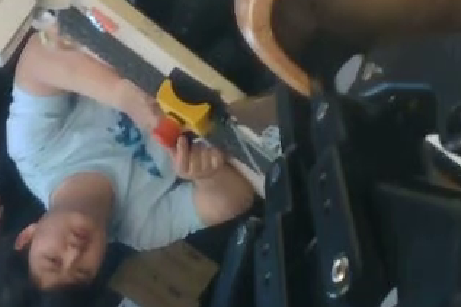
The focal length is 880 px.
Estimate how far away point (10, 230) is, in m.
2.092
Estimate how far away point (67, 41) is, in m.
1.475
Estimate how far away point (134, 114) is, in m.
1.527
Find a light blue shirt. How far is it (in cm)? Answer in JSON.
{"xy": [63, 136], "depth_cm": 185.7}
